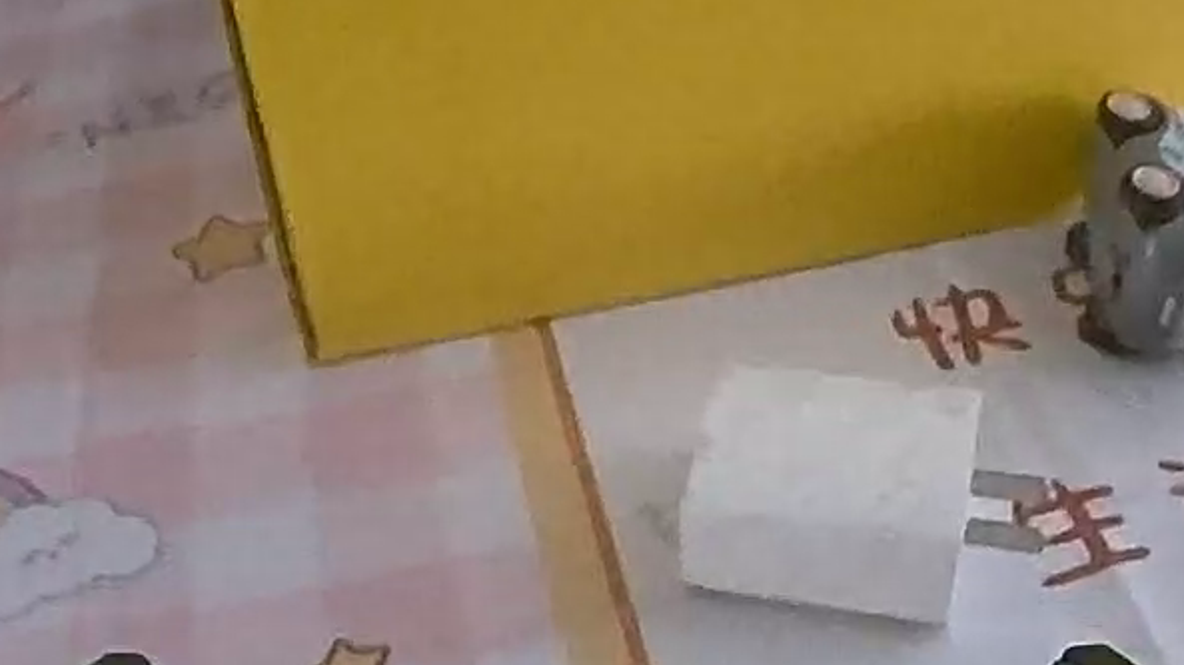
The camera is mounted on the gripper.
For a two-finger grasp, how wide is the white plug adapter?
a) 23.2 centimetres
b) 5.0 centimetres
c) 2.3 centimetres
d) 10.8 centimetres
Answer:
b)
